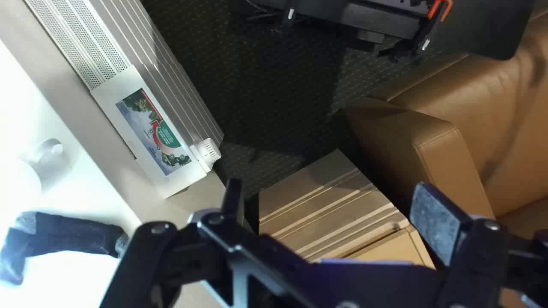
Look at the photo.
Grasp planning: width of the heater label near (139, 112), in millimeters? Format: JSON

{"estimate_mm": 76}

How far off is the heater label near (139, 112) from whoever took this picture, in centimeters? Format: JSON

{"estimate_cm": 73.9}

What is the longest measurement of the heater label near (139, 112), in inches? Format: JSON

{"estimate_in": 8.0}

